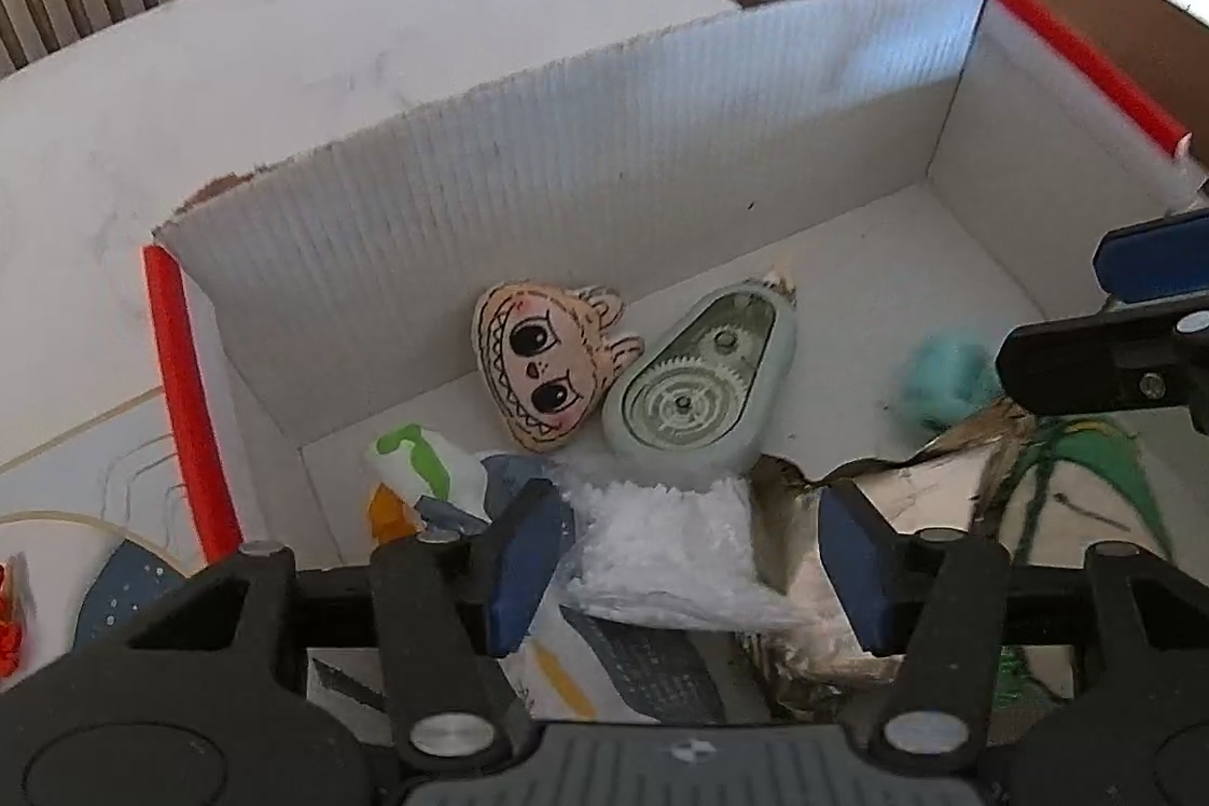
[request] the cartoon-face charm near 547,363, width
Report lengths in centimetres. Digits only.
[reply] 4.8
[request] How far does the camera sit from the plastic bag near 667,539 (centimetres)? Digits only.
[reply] 20.0
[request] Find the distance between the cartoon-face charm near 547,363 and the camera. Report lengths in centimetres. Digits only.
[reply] 24.1
